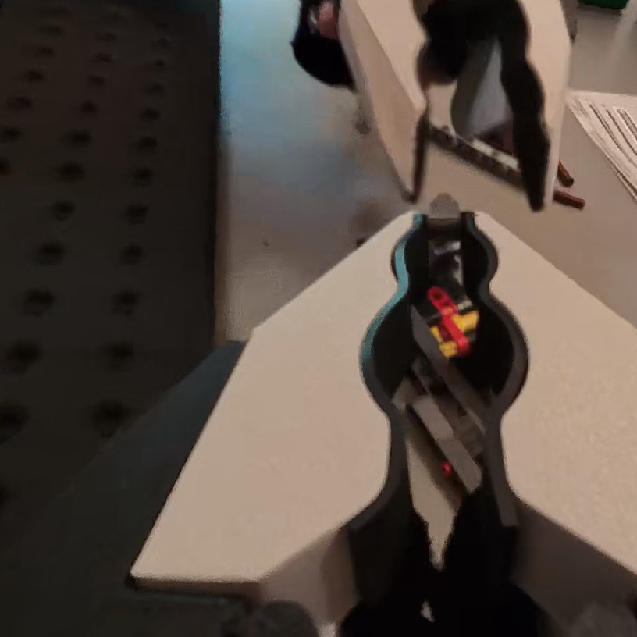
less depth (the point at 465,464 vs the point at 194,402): The point at 194,402
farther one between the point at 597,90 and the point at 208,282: The point at 597,90
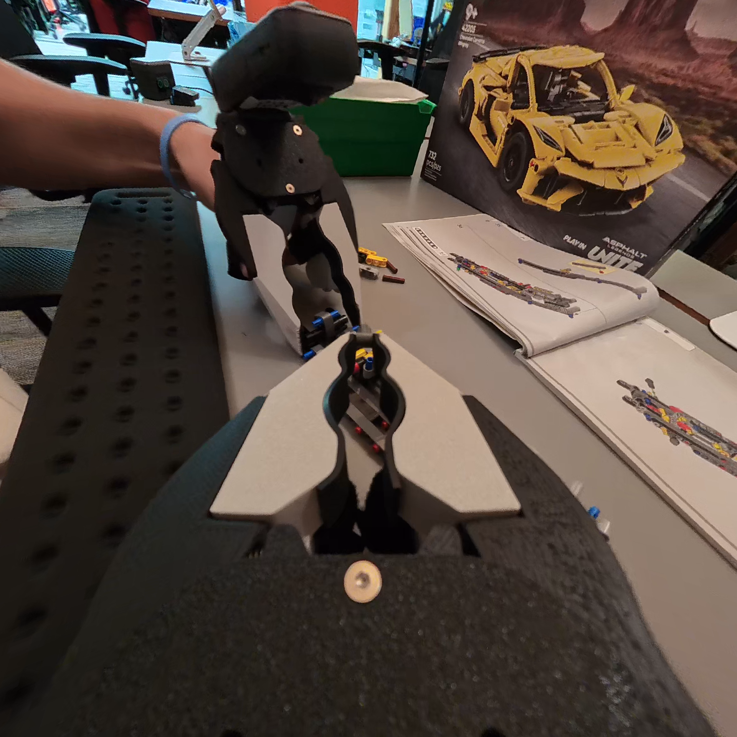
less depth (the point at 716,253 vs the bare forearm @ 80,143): The bare forearm @ 80,143
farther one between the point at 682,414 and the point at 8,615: The point at 682,414
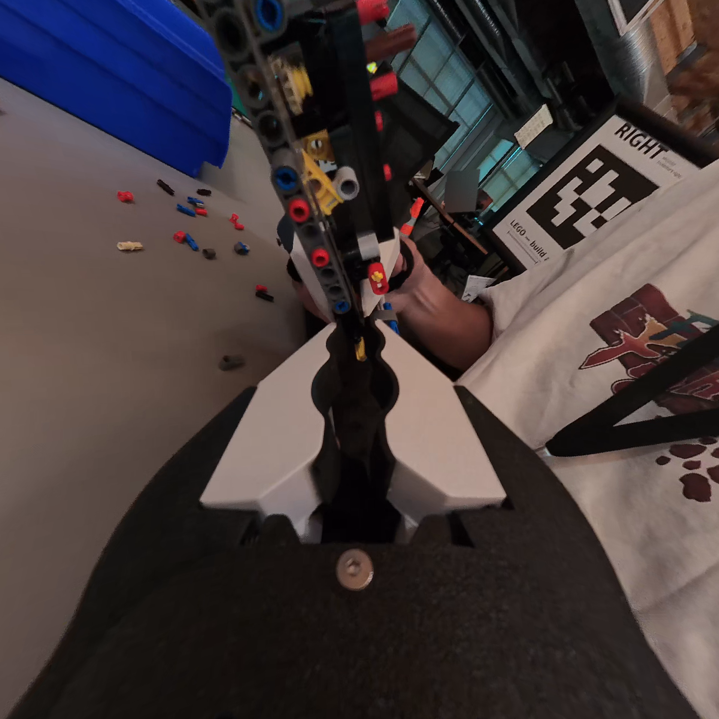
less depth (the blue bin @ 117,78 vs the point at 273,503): The point at 273,503
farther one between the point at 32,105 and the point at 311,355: The point at 32,105
